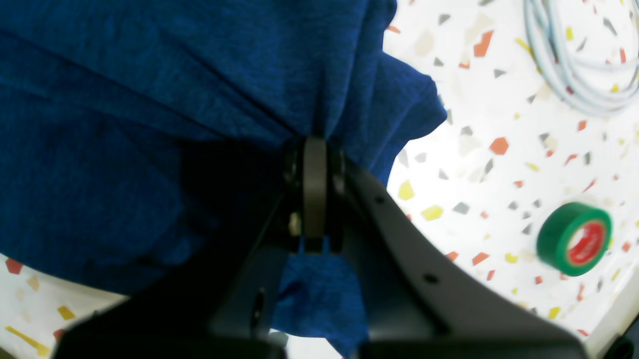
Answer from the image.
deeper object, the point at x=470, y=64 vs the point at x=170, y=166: the point at x=470, y=64
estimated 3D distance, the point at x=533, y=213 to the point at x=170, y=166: 232 millimeters
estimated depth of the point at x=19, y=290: 140 millimeters
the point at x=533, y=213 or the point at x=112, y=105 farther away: the point at x=533, y=213
